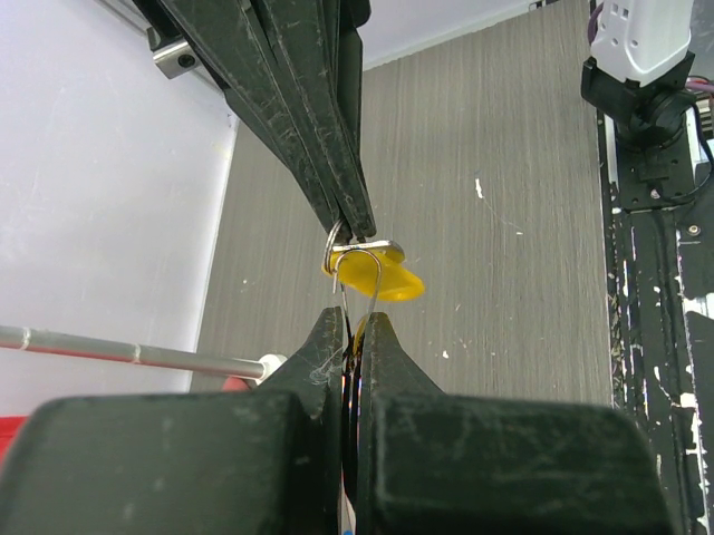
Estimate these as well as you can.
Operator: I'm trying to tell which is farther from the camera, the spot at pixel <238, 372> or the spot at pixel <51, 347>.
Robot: I'd go with the spot at pixel <238, 372>.
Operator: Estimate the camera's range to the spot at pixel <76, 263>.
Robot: Depth: 70.6 centimetres.
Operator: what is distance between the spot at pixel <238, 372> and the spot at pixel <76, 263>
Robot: It's about 33.2 centimetres.
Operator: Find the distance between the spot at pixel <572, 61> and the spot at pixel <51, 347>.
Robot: My estimate is 71.6 centimetres.
